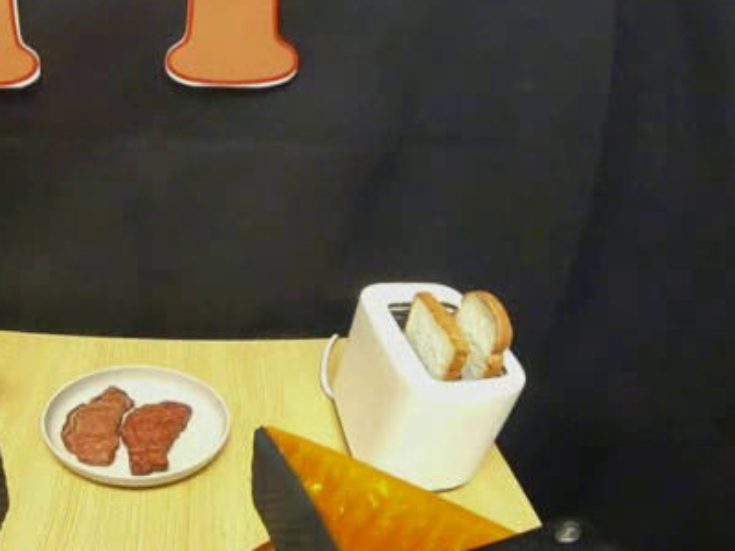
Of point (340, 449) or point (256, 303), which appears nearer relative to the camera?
point (340, 449)

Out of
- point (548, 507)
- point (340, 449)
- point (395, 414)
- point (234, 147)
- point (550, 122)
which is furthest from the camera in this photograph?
point (548, 507)

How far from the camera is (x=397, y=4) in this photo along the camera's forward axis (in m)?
0.670

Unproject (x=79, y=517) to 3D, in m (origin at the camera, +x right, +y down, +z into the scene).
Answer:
(-0.233, 0.265, 0.463)

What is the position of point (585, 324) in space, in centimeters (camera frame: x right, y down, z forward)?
(35.5, 9.6, 89.6)

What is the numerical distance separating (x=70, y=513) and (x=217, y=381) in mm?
281

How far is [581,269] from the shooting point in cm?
89.9

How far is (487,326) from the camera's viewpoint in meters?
0.516

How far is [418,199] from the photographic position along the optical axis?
0.814m

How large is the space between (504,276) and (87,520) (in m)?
0.690

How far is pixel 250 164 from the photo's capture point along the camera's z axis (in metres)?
0.727

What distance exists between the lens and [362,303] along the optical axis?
62.3cm

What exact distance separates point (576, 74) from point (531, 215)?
23.8 cm

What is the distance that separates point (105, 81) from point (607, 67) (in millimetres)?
714

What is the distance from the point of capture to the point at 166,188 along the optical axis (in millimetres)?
715

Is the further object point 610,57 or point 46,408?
point 610,57

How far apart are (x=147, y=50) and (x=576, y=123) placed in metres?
0.613

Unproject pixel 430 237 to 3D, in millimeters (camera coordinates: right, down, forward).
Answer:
(92, -57, 851)

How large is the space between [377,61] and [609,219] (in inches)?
17.29

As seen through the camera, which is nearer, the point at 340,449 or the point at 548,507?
the point at 340,449

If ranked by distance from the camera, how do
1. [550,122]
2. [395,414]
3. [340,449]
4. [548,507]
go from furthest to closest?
1. [548,507]
2. [550,122]
3. [340,449]
4. [395,414]

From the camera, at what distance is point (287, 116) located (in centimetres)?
70.7

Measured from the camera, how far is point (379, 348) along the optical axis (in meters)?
0.567
